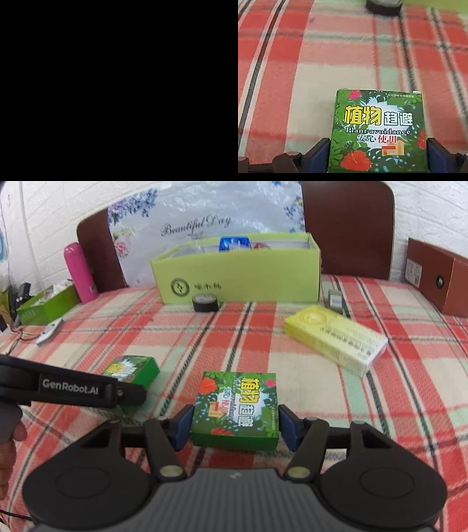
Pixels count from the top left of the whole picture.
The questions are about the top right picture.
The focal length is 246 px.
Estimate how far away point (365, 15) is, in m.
0.30
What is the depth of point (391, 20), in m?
0.30
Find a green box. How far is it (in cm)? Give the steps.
Pixel: (379, 137)
Endpoints: (331, 136), (425, 140)
Apparent size = sqrt((425 - 331)**2 + (140 - 136)**2) = 94 px
Actual size ~ 5.8 cm
Depth = focal length * actual size / apparent size = 246 * 5.8 / 94 = 15.2 cm
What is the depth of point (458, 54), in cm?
27.8
